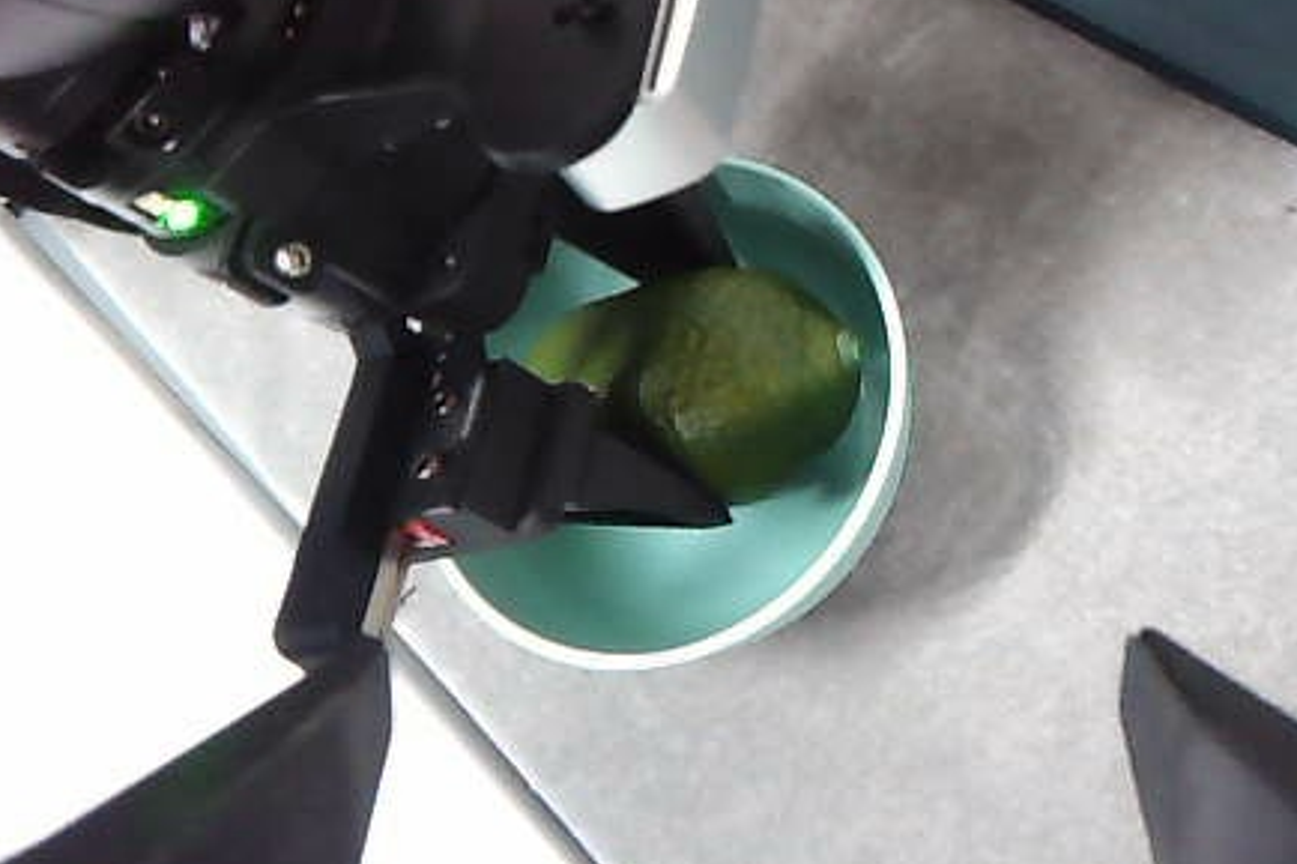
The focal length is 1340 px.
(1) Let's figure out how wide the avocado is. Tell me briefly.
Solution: From the image, the width of the avocado is estimated at 58 mm.
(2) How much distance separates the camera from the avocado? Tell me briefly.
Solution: The estimated depth of the avocado from the camera is 277 mm.
